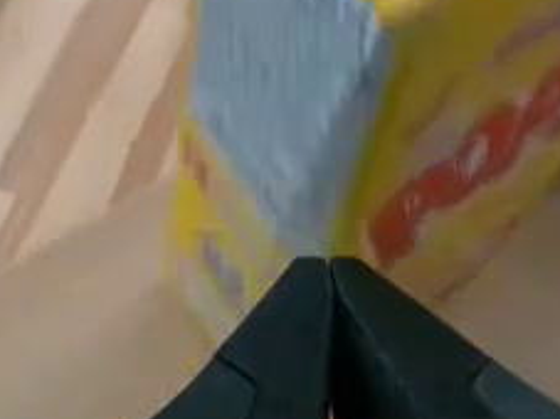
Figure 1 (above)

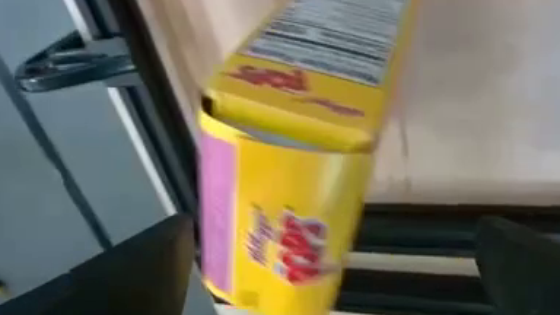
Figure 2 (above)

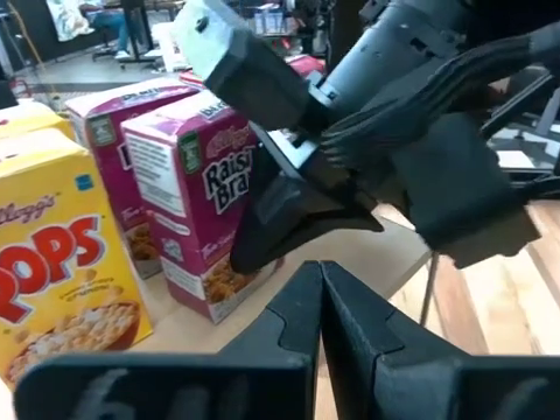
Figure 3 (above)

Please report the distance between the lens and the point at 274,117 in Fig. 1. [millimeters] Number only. 109
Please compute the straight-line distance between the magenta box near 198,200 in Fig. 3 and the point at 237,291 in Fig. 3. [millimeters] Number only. 73
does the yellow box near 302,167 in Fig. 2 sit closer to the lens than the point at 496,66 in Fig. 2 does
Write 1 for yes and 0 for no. 1
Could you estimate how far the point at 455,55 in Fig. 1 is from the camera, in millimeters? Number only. 92
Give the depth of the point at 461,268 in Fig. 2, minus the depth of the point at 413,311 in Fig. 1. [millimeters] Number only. 181
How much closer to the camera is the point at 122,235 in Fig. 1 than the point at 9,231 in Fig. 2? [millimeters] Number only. 2076
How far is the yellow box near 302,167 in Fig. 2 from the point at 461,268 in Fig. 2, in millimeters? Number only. 201
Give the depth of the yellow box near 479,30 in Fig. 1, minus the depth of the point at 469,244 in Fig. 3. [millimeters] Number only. -41
